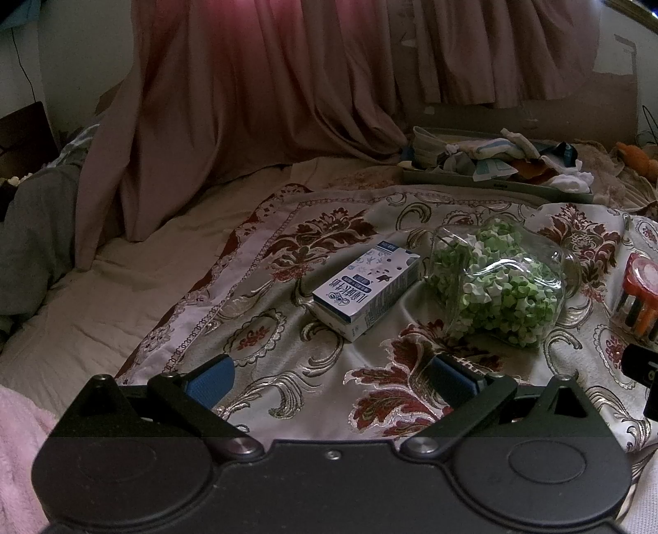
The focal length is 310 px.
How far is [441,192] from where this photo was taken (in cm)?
45.6

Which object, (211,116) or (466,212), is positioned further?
(211,116)

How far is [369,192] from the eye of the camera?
489 mm

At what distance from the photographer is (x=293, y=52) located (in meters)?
0.521

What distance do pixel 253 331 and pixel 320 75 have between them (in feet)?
1.740

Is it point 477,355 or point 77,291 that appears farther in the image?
point 77,291

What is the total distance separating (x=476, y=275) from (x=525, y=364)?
9.3cm

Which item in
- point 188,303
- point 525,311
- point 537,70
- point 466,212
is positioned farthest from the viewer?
point 537,70

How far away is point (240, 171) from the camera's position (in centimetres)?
65.1

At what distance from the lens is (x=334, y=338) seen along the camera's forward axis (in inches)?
11.16

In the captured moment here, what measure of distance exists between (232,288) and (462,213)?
324 millimetres

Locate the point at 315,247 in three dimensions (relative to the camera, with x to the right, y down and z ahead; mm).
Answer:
(-21, -41, 379)

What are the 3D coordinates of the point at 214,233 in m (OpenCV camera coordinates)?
(-0.190, -0.076, 0.470)

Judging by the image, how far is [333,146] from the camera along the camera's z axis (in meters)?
0.614

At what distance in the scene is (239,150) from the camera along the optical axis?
0.635m

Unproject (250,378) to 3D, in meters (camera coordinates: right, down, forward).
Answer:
(-0.071, 0.085, 0.251)

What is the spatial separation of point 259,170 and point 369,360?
55.8 cm

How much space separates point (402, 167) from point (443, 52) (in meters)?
0.341

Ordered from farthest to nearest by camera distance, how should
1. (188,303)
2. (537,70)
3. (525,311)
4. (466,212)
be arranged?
(537,70) → (466,212) → (188,303) → (525,311)

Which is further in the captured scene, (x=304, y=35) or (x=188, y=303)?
(x=304, y=35)

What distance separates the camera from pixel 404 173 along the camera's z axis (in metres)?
0.492

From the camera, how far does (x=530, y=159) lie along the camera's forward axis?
0.410 metres

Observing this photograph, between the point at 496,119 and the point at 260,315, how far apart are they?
0.705 m
